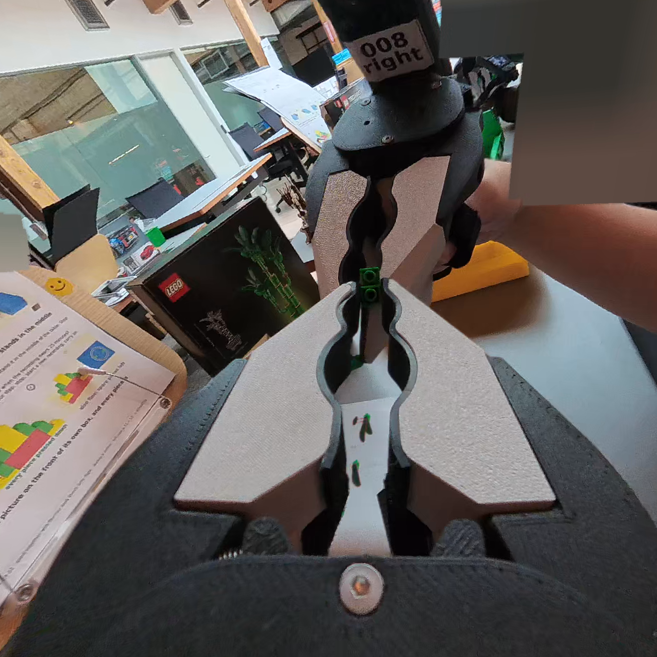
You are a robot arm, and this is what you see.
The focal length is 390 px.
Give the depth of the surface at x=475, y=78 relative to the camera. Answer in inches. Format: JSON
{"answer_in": 39.8}
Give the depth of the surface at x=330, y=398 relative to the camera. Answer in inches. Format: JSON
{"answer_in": 3.4}
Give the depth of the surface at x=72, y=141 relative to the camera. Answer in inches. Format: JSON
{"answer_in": 184.7}
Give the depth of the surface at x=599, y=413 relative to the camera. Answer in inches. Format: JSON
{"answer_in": 13.2}
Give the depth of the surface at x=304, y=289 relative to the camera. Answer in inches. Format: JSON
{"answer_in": 22.6}
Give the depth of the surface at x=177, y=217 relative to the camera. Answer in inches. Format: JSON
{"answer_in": 101.5}
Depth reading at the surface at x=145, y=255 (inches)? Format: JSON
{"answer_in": 88.4}
